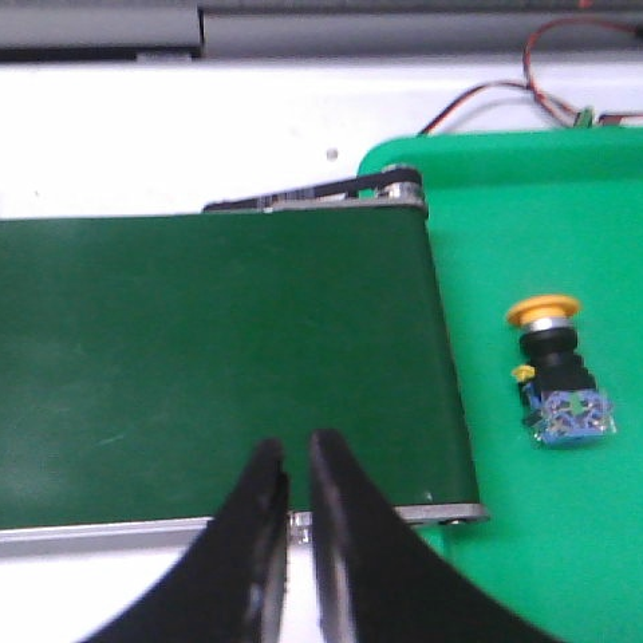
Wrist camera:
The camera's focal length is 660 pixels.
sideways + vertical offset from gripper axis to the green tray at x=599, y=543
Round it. Move the gripper 15 centimeters right and 15 centimeters down.
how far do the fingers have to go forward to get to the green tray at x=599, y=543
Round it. That'd be 17 centimeters.
